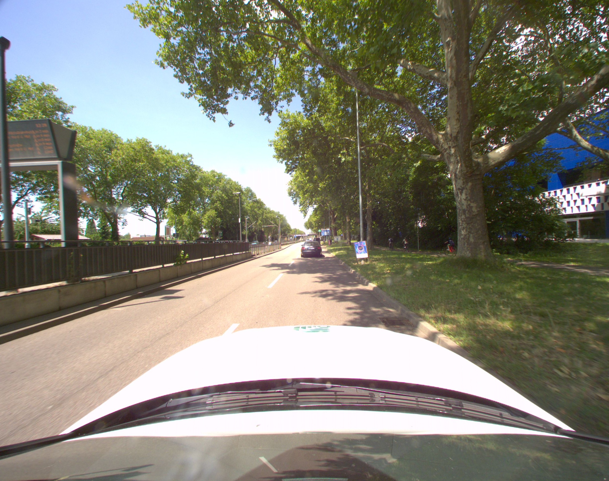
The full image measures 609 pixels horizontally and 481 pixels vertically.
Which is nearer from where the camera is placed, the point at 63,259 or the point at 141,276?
the point at 63,259

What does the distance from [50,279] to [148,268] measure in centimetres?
278

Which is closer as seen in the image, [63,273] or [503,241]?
[63,273]

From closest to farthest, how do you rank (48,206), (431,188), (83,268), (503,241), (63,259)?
(63,259) → (83,268) → (503,241) → (431,188) → (48,206)

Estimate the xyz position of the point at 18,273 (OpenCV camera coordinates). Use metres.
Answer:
(-5.28, 0.62, 4.14)

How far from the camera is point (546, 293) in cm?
446

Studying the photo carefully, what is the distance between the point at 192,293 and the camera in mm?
6454

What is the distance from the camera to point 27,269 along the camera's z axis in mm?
4250

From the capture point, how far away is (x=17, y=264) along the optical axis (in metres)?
4.12

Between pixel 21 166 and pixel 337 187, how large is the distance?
14108 millimetres

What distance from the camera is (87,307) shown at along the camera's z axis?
4.78m

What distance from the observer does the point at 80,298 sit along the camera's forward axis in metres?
5.08

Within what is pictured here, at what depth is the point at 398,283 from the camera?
20.7 feet

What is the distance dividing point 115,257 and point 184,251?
10.3ft

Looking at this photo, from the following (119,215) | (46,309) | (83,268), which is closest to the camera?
(46,309)

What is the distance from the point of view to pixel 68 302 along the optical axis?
4819 mm

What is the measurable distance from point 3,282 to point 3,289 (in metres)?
0.14

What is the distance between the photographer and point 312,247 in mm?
18899

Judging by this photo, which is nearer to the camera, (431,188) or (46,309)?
(46,309)

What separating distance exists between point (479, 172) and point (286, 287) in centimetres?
749

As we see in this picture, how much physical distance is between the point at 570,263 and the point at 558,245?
1230 cm

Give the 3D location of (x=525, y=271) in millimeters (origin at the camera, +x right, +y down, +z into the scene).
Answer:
(6704, 984, 7048)

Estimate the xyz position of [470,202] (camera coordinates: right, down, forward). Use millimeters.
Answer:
(5574, -1240, 7853)
